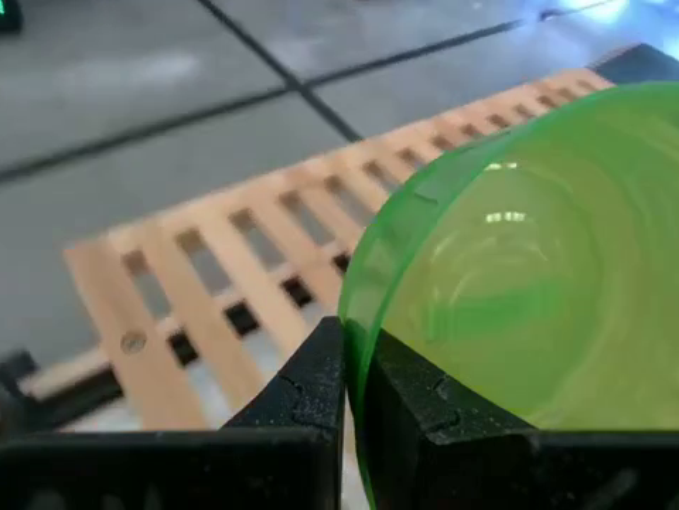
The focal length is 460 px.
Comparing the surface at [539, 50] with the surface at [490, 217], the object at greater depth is the surface at [539, 50].
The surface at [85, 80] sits 1.79 m from the camera.
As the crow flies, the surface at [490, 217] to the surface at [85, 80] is 2.10 m.
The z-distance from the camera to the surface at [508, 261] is 0.14 m.
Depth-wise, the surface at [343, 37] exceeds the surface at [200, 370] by 2.24 m.
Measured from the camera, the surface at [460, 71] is 2.41 m away.
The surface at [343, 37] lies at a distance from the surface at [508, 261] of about 2.55 m.
